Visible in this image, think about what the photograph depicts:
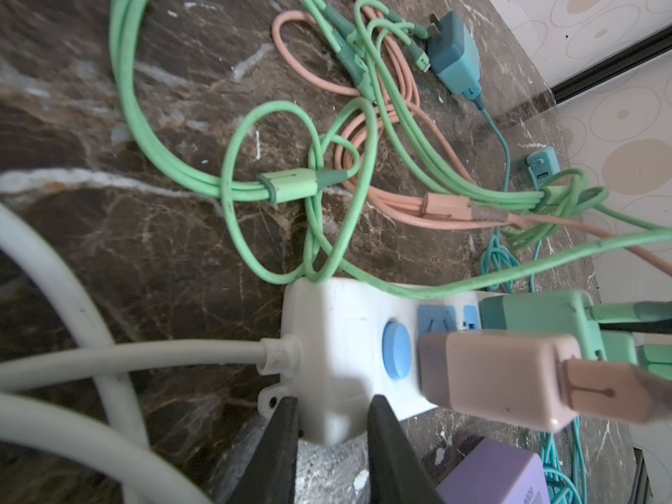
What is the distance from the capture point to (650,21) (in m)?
0.531

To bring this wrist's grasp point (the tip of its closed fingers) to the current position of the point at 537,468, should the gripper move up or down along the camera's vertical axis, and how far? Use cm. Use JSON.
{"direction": "down", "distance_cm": 7.2}

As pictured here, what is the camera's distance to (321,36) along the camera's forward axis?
0.530ft

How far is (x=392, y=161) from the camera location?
186 millimetres

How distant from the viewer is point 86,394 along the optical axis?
74 millimetres

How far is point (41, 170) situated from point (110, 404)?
62 mm

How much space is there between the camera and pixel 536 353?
89 millimetres

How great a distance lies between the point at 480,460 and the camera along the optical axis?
174mm

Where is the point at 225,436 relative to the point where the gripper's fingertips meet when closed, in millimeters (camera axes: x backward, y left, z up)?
(0, 35, -7)

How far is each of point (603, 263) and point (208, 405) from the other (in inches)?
31.75

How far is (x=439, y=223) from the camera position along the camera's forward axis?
0.136m

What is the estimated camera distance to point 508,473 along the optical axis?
161 mm

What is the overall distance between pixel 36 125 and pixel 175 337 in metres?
0.068

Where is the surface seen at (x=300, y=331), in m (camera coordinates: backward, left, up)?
(-0.099, 0.012, -0.026)

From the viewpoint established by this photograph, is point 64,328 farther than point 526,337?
No

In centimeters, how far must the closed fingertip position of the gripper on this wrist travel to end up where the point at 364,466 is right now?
5.5

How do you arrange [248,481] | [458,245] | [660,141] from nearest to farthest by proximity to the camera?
[248,481]
[458,245]
[660,141]

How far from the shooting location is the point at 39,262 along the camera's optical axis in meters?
0.068

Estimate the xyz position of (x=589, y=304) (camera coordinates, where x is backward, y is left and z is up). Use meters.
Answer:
(-0.134, -0.119, -0.023)

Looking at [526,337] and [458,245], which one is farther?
[458,245]

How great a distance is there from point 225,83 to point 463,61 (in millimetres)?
208

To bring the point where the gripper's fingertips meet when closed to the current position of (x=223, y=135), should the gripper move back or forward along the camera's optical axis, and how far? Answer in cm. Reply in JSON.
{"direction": "forward", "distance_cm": 1.8}

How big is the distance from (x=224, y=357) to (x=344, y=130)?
0.120m

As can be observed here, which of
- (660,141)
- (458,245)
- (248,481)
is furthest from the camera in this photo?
(660,141)

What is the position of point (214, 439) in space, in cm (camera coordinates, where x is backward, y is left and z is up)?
(-9.2, 4.0, -5.7)

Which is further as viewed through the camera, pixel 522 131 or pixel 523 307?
pixel 522 131
